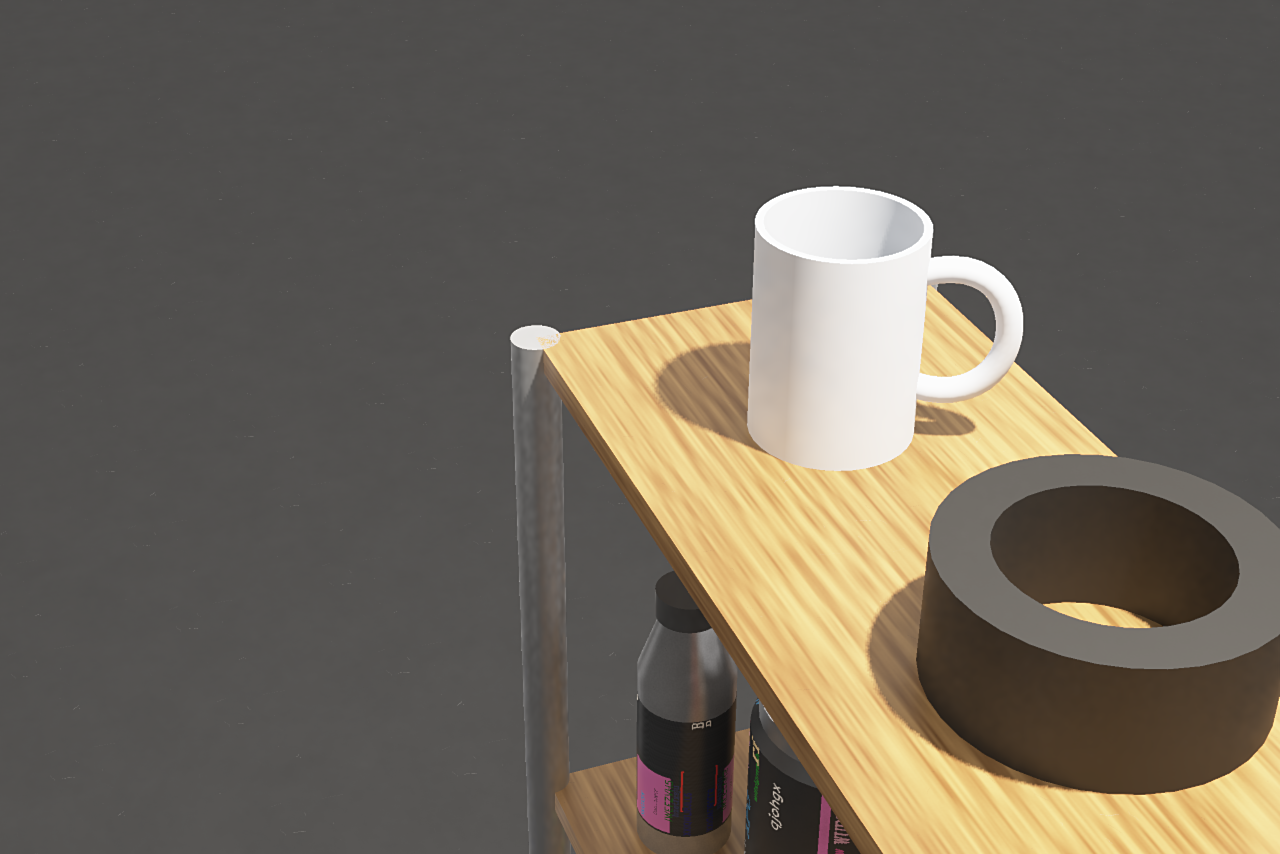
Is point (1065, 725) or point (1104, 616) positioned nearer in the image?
point (1065, 725)

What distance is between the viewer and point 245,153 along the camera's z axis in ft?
9.315

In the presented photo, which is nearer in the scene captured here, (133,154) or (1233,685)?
(1233,685)

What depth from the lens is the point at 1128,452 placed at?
2.139 meters

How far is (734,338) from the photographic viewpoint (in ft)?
2.631

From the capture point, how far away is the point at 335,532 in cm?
199.8

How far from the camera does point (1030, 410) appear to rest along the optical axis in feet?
2.470

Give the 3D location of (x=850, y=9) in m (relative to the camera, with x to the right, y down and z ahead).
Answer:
(0.378, -0.750, 3.395)

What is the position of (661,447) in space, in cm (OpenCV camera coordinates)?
(0.8, 0.8, 72.8)

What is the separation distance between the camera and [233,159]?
282.0 centimetres

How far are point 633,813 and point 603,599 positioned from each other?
98.9 centimetres

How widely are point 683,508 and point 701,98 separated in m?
2.407

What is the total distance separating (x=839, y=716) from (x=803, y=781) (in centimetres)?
21.1

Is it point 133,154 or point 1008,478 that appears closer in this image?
point 1008,478

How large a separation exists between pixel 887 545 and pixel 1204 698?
151 millimetres

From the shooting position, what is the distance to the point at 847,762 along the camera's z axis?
0.576 m

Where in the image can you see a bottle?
[684, 729]

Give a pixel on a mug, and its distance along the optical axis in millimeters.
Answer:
(854, 327), 682 millimeters

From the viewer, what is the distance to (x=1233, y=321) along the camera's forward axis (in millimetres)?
2404
